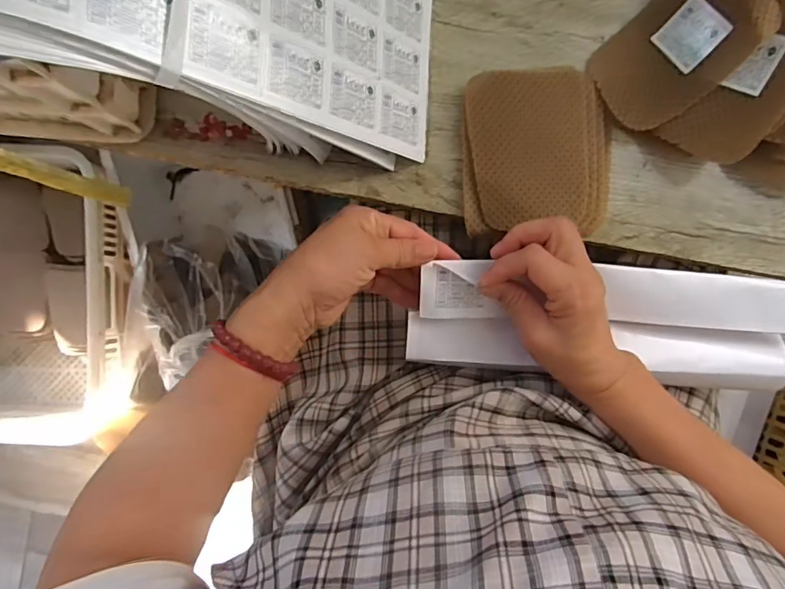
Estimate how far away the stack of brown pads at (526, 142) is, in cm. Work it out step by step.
Edges: (508, 70), (507, 231)
Physical size ≈ 13.0 cm
Size in pixels = √((508 − 507)² + (231 − 70)²) = 161 px
Focal length ≈ 490 px
Distance = focal length × physical size ÷ size in pixels = 490 × 13.0 ÷ 161 = 39.6 cm
